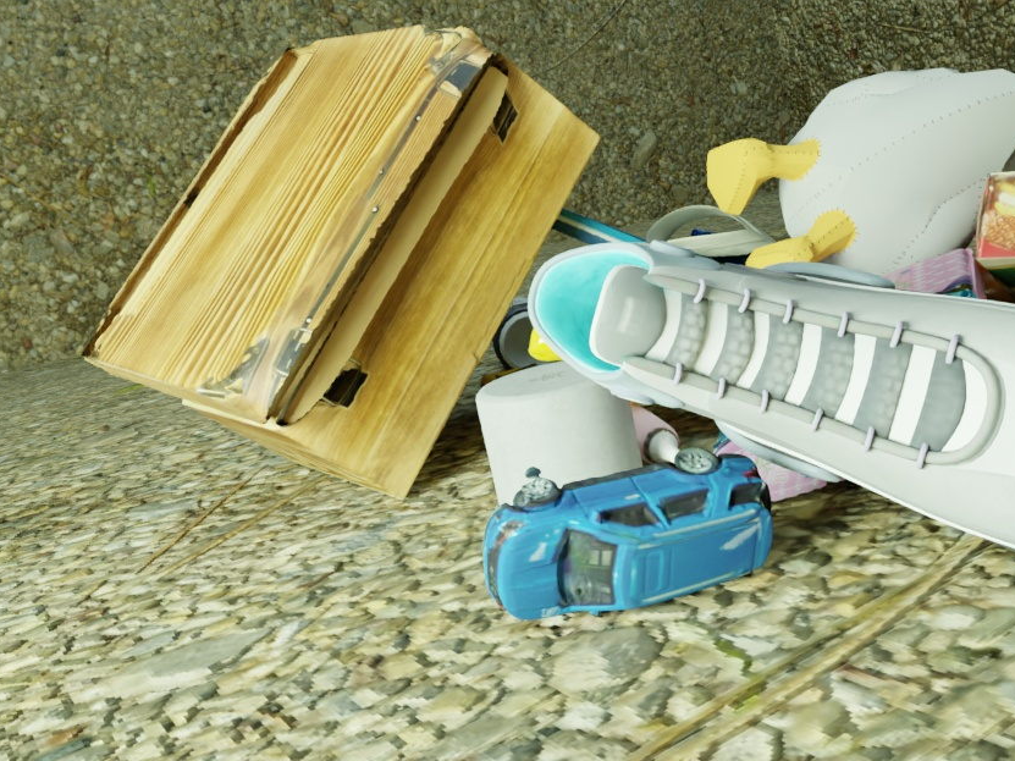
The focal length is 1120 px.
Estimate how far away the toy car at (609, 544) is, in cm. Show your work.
Edges: (482, 553), (772, 518)
Real size ~ 11.5 cm
Apparent size = sqrt((772 - 482)**2 + (553 - 518)**2) = 292 px
Depth = focal length * real size / apparent size = 1120 * 11.5 / 292 = 44.1 cm
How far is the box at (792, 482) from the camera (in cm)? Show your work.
Edges: (763, 478), (976, 264)
Real size ~ 16.6 cm
Apparent size = sqrt((976 - 763)**2 + (478 - 264)**2) = 302 px
Depth = focal length * real size / apparent size = 1120 * 16.6 / 302 = 61.6 cm
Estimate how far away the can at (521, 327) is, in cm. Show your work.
Edges: (518, 297), (552, 361)
Real size ~ 6.8 cm
Apparent size = sqrt((552 - 518)**2 + (361 - 297)**2) = 72 px
Depth = focal length * real size / apparent size = 1120 * 6.8 / 72 = 105.8 cm
